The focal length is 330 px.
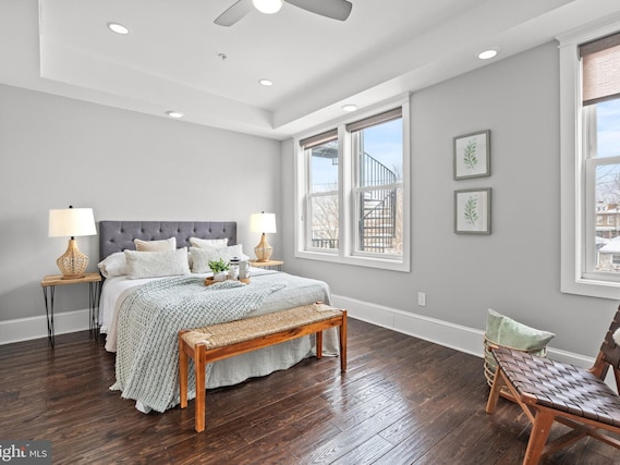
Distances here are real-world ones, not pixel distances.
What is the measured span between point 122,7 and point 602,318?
4.11m

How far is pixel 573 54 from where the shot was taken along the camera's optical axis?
2265mm

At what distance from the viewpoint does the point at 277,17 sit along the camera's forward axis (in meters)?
2.64

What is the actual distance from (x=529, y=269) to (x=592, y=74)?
1.47 meters

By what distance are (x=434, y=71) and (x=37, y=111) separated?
12.9 feet

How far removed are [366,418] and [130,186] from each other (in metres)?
3.59

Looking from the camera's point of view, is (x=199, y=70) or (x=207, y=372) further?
(x=199, y=70)

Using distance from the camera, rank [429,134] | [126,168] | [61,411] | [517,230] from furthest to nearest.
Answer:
1. [126,168]
2. [429,134]
3. [517,230]
4. [61,411]

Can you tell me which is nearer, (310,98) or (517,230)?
(517,230)

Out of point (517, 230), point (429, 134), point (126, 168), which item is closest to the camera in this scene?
point (517, 230)

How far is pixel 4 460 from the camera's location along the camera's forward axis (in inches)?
64.9

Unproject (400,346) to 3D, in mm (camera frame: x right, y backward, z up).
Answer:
(867, -3102, -1091)

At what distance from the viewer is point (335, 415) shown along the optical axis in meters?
2.02

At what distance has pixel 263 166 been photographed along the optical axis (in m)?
5.13

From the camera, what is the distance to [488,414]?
6.51ft

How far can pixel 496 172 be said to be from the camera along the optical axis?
2.72m

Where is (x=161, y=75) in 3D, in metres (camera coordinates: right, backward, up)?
(-1.62, -3.70, 1.73)

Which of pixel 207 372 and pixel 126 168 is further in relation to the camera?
pixel 126 168

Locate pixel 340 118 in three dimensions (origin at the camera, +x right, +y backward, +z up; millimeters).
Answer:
(398, -4205, 1466)

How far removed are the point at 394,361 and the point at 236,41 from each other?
3.14m

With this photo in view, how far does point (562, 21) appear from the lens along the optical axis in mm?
2142

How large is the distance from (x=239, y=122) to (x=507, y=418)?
4.17m

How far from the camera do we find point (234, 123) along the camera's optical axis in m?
4.45
